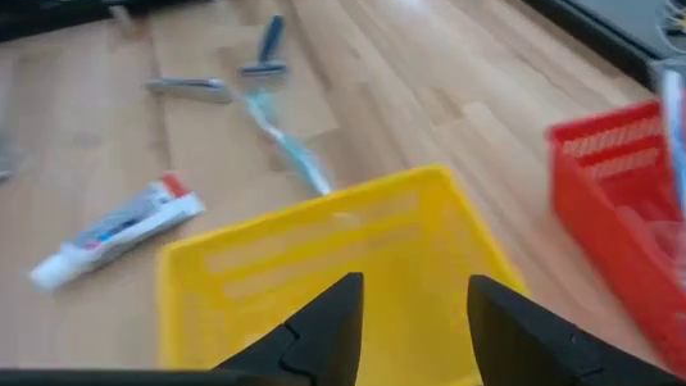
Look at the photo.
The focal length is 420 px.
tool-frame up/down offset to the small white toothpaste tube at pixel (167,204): Down 35 mm.
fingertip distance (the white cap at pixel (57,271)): 248 mm.
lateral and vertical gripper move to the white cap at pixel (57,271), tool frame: Left 207 mm; down 61 mm.
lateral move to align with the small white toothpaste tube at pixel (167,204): Left 159 mm.
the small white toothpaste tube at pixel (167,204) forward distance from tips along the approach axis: 170 mm.
